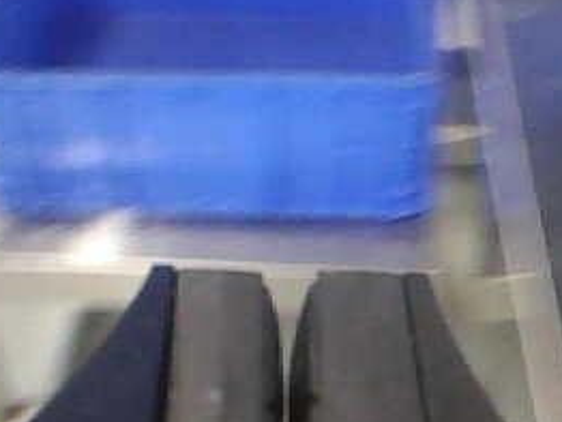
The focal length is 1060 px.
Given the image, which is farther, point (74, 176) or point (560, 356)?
point (74, 176)

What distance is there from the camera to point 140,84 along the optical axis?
82.1cm

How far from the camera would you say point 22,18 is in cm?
98.9

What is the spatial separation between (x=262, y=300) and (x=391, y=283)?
14mm

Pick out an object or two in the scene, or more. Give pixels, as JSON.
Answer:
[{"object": "blue plastic crate", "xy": [204, 73]}]

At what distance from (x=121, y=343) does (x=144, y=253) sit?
81.3 cm

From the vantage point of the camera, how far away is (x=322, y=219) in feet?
3.06

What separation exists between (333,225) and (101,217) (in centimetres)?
20.2

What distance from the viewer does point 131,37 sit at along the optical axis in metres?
1.10

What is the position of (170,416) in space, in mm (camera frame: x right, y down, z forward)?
(-10, 18, 95)

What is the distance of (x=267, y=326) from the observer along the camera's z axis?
0.11 metres

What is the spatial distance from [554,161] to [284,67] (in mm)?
662

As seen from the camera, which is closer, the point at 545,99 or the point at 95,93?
the point at 545,99

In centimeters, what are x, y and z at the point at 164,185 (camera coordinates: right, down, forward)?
(-9.9, -2.2, 90.6)

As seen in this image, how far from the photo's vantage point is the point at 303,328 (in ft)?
0.36

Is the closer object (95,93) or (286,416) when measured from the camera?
(286,416)

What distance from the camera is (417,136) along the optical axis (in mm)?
849

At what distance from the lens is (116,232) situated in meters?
0.92
